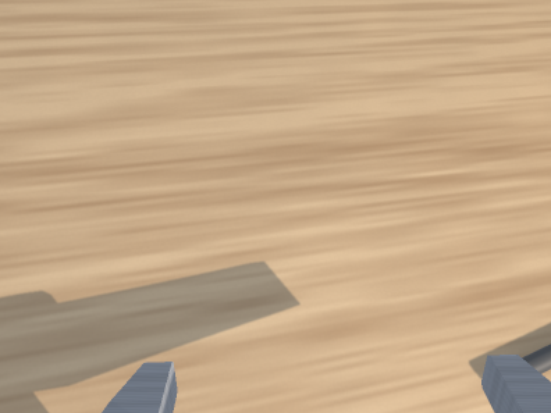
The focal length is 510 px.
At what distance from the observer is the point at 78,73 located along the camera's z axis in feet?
0.52

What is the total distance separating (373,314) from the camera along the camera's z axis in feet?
0.45

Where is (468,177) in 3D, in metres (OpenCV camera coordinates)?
(0.062, -0.009, 0.163)

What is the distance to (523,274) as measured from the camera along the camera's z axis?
150mm

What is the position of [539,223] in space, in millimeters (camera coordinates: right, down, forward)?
(84, 5, 159)

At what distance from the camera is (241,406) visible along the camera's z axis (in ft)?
0.39

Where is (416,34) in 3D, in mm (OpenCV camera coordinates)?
(52, -63, 190)

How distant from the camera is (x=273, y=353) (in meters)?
0.13

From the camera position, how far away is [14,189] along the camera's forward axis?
0.450 ft

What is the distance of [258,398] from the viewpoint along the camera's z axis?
12.2cm

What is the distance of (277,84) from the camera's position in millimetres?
168

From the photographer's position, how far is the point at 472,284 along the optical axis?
14.6 cm
